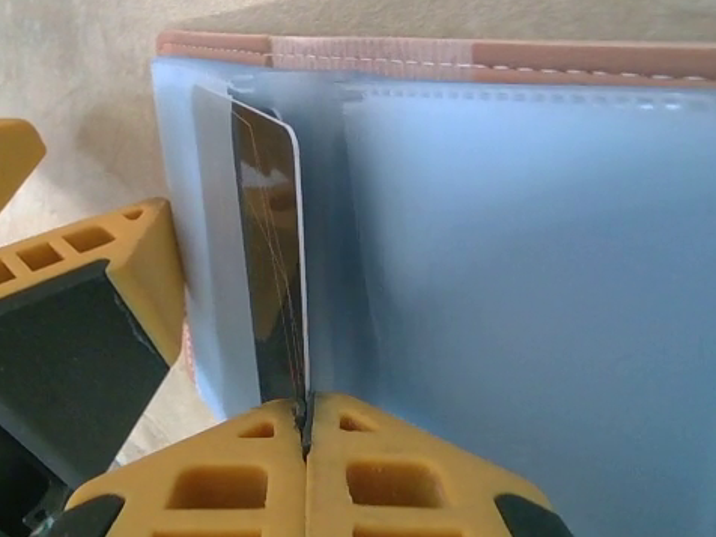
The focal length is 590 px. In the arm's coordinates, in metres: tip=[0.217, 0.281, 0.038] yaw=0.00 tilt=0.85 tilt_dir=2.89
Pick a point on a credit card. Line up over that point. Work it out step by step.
Credit card: at (276, 260)
Spot straight below the gripper: (403, 372)
Offset right in the picture ≈ -0.023 m
Offset up in the picture ≈ 0.018 m
Picture right, in the arm's axes = (cos(yaw), sin(yaw)) = (cos(0.00), sin(0.00)) = (1.000, 0.000)
Picture up, in the arm's axes = (-sin(yaw), cos(yaw)) = (0.000, 1.000)
Move = offset right × picture right + offset up × picture up = -0.023 × (1.000, 0.000) + 0.018 × (0.000, 1.000) = (-0.023, 0.018) m
Target = tip + move = (0.217, 0.281) + (-0.023, 0.018) = (0.194, 0.299) m
Distance to move = √((-0.023)² + 0.018²) = 0.029 m
Already lined up (within 0.02 m)? 0.029 ≥ 0.02, so no
